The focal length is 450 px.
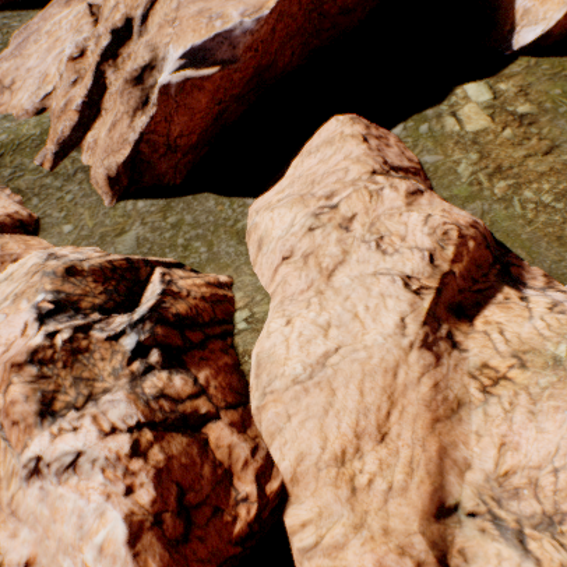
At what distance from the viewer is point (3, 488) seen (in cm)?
1542

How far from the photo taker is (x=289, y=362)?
16436mm

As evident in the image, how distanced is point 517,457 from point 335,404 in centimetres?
559

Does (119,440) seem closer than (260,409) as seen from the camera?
Yes

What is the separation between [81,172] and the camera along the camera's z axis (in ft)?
99.6

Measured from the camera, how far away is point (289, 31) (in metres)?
28.8

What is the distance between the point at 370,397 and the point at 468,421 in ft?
10.7

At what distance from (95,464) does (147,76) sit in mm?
22709

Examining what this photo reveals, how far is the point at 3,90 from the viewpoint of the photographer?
38867mm

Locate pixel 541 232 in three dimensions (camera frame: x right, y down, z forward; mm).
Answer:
(11400, -2215, 20326)

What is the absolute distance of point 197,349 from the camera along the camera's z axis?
17.1 m

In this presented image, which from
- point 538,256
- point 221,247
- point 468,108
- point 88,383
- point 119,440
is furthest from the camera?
point 468,108

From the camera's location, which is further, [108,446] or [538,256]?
[538,256]

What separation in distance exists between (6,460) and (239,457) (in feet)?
27.7

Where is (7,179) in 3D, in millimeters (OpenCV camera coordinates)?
(-19542, -7293, 31095)

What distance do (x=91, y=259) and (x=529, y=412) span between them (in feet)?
57.7

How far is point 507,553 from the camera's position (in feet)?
40.6

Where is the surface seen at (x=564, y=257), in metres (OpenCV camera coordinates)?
(11.79, -1.04, 19.25)

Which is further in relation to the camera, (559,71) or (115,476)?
(559,71)

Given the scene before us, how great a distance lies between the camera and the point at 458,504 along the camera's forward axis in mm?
13760

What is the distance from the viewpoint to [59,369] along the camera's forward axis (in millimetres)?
15116

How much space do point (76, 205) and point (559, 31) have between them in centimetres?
3129

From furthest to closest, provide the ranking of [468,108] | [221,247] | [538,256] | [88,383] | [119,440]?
[468,108] → [221,247] → [538,256] → [88,383] → [119,440]
